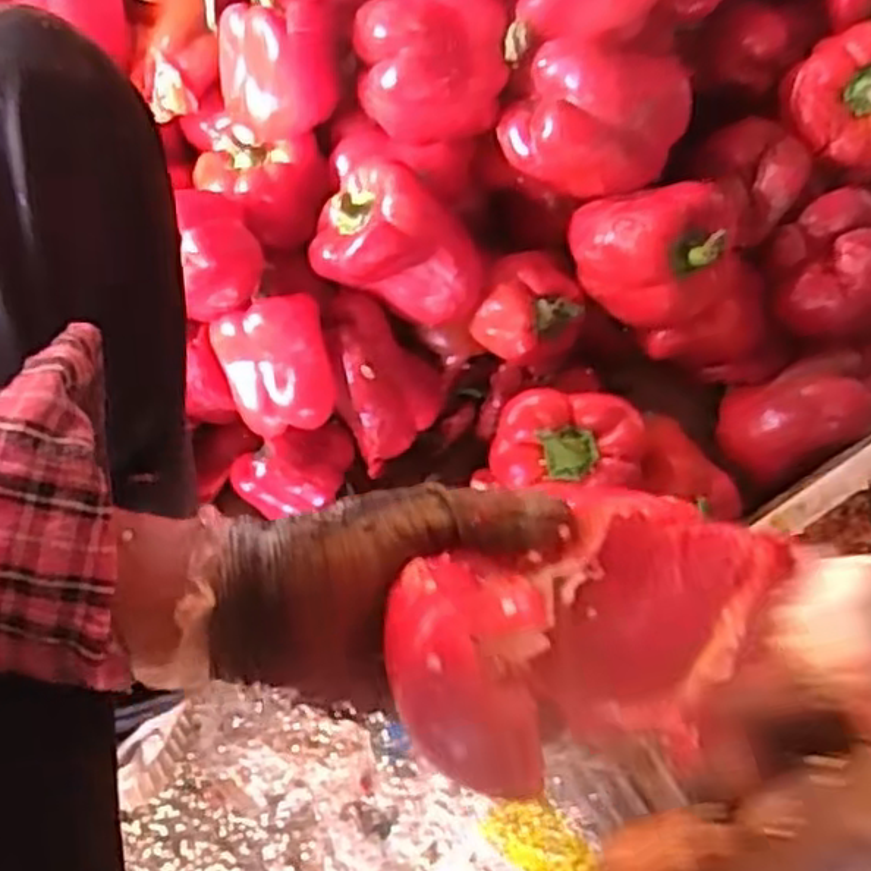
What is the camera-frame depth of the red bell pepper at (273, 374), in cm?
67.9
